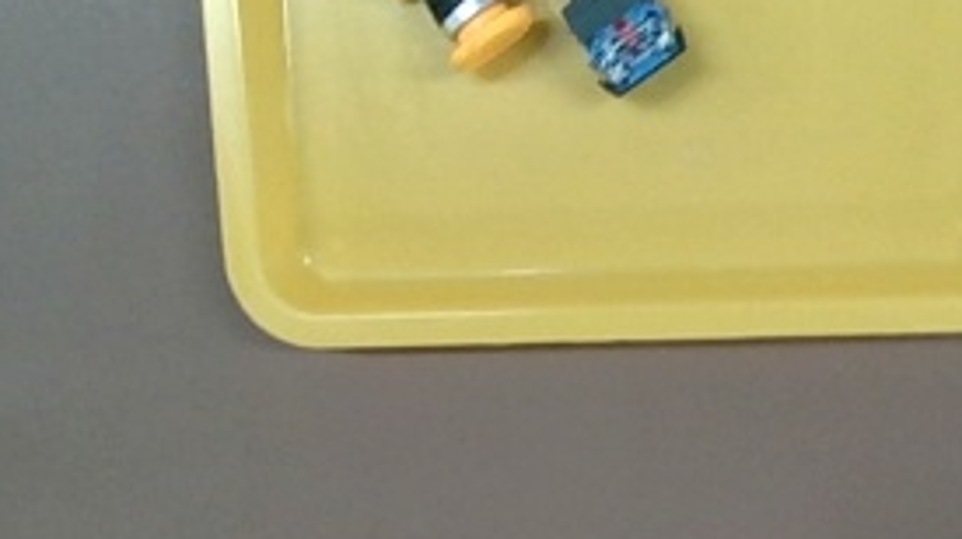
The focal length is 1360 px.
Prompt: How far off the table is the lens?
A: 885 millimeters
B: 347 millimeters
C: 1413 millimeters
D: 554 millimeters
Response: D

